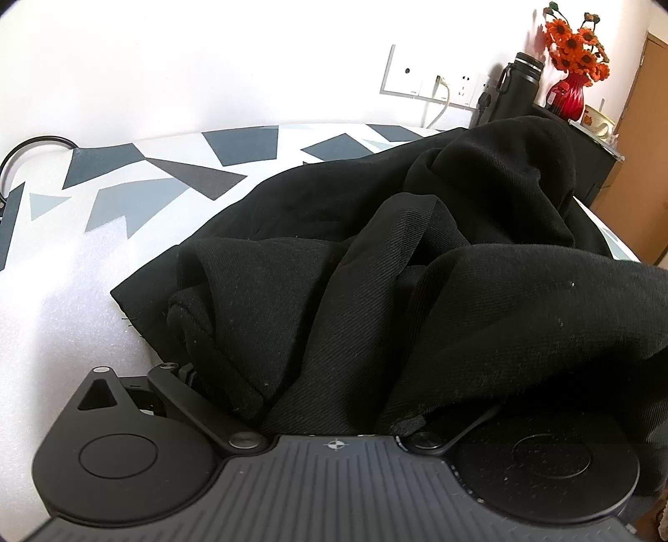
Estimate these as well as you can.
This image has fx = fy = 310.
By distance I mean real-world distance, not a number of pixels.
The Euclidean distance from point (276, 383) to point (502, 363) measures 6 cm.
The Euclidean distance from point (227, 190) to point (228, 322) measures 22 cm.
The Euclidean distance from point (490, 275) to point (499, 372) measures 3 cm.
